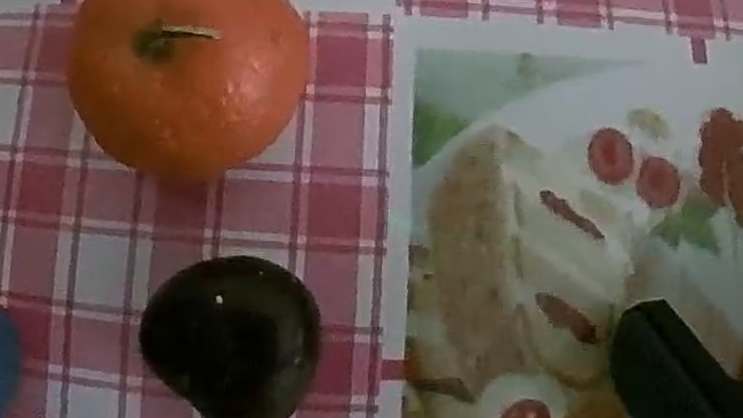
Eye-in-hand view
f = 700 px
**Would shoving the small dark round fruit @ (x=229, y=334) leftward bring it closer to the middle of the picture?
A) yes
B) no**
B) no

**Taking x to grow rightward, would the offset dx = x_centre - x_object for the orange @ (x=190, y=46) be positive or negative?
A) positive
B) negative**
A) positive

